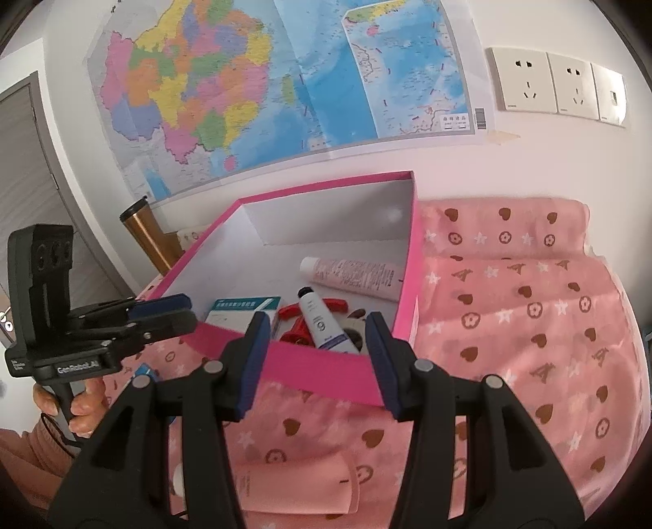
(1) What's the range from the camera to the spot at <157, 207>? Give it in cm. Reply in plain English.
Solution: It's roughly 62.5 centimetres from the lens.
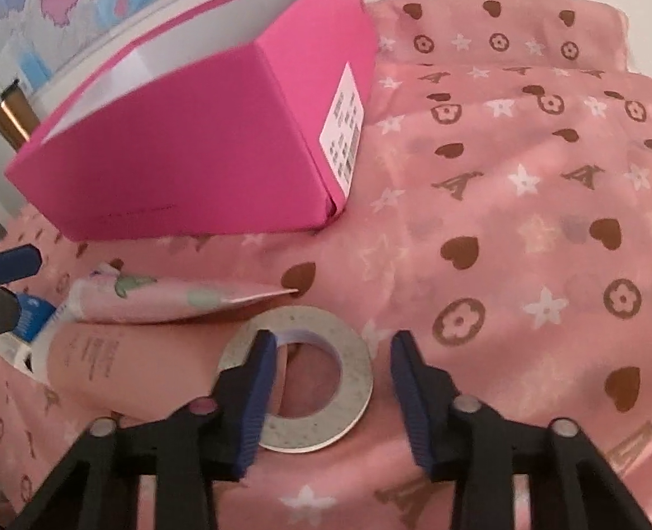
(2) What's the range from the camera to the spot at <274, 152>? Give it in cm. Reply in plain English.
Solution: It's roughly 14.1 centimetres from the lens.
